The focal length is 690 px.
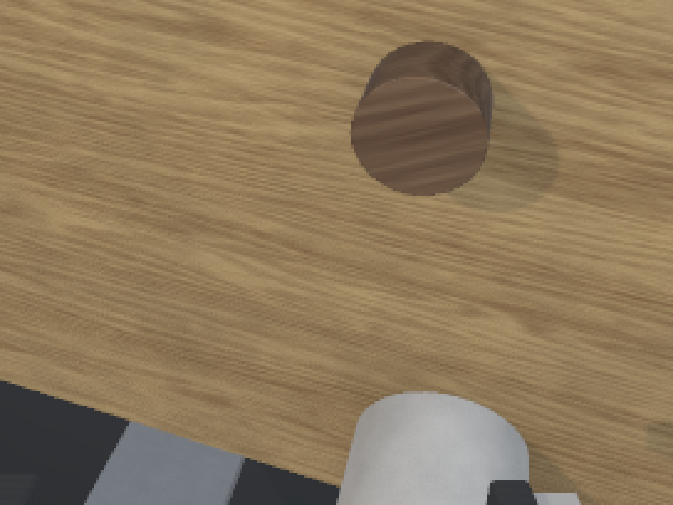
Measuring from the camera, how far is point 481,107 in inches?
8.30

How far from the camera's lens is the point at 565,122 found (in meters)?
0.23

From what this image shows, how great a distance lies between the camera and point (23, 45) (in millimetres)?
264

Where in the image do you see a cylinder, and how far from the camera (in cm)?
[424, 120], 21.5 cm

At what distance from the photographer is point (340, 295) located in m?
0.31

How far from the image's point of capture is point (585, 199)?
0.826ft

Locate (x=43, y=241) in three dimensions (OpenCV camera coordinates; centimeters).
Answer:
(-14.6, -0.5, 33.6)

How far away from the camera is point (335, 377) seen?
13.72 inches

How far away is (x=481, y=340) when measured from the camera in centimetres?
30.9

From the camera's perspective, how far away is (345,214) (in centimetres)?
28.1
